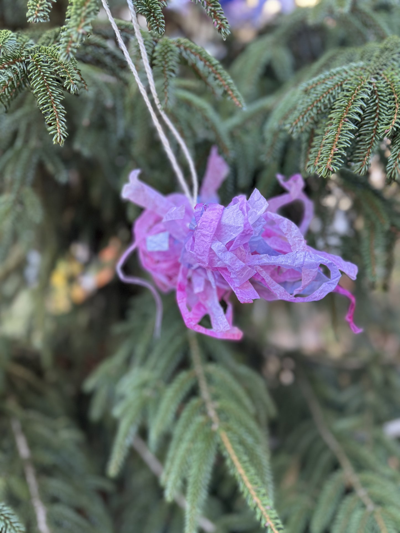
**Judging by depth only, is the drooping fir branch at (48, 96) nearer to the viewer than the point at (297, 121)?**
Yes.

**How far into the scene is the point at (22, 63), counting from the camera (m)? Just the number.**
0.236

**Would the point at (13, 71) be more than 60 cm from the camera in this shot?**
No.

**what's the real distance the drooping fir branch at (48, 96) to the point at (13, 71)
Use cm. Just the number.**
2.4

